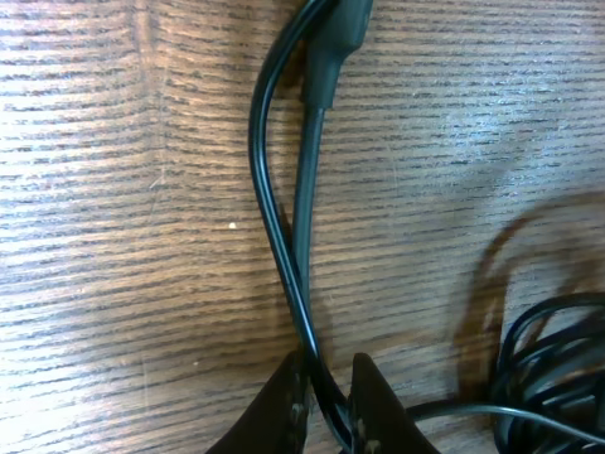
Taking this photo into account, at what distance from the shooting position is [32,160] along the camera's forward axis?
74mm

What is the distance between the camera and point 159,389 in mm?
93

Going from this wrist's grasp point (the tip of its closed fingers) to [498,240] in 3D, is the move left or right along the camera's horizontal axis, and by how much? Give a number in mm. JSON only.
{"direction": "right", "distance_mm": 46}

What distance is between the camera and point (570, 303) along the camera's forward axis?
4.54 inches

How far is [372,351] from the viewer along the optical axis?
0.346 ft

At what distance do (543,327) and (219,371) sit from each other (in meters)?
0.096

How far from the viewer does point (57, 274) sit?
3.16 inches

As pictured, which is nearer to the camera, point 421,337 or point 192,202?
point 192,202

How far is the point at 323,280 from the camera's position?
0.095 meters

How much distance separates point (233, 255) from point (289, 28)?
4.6 cm

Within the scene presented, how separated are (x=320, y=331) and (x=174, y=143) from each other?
0.177 feet

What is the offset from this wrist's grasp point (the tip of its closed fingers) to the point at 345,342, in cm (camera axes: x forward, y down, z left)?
(0.7, -0.5, -0.5)

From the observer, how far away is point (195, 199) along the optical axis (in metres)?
0.083

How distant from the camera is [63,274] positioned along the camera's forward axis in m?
0.080

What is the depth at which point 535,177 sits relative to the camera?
10.3 cm

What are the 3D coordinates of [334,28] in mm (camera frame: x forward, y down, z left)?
(75, -37, -6)

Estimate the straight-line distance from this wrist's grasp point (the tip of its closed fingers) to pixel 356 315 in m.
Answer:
0.015

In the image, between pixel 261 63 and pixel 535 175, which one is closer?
pixel 261 63

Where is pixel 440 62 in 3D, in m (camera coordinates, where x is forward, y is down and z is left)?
(0.087, -0.036, -0.030)

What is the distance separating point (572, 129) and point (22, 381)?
13.9 centimetres

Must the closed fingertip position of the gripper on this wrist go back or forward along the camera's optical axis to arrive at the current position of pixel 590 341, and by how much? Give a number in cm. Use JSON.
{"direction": "forward", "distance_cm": 2.3}

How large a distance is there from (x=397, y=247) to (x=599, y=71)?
0.228 ft

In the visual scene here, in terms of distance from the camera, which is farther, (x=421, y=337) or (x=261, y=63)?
(x=421, y=337)

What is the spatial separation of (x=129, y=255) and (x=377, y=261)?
5.4 cm

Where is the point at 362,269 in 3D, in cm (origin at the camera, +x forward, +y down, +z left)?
(9.7, 1.0, -1.4)
